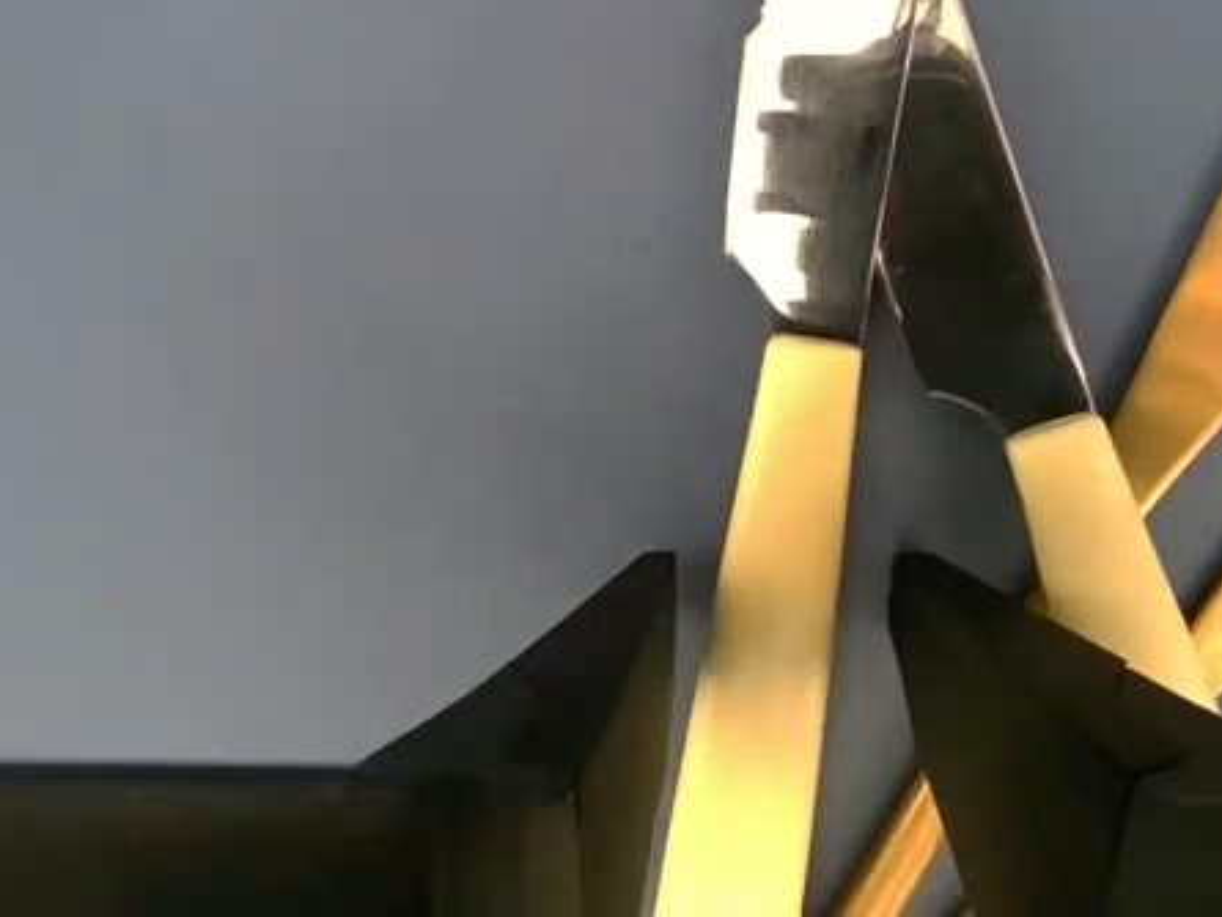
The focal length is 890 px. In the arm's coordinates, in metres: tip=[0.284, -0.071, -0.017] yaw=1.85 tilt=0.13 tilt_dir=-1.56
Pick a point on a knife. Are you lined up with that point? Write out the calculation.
Knife: at (762, 561)
Where the gripper would land: (785, 587)
Offset right in the picture ≈ -0.002 m
Offset up in the picture ≈ 0.008 m
Picture right, in the arm's axes = (cos(yaw), sin(yaw)) = (cos(1.85), sin(1.85)) = (-0.276, 0.961)
Picture up, in the arm's axes = (-sin(yaw), cos(yaw)) = (-0.961, -0.276)
Move = offset right × picture right + offset up × picture up = -0.002 × (-0.276, 0.961) + 0.008 × (-0.961, -0.276) = (-0.007, -0.004) m
New position = tip + move = (0.284, -0.071) + (-0.007, -0.004) = (0.277, -0.075) m
Distance to move = √((-0.007)² + (-0.004)²) = 0.008 m
Lined up (within 0.02 m)? 0.008 < 0.02, so yes
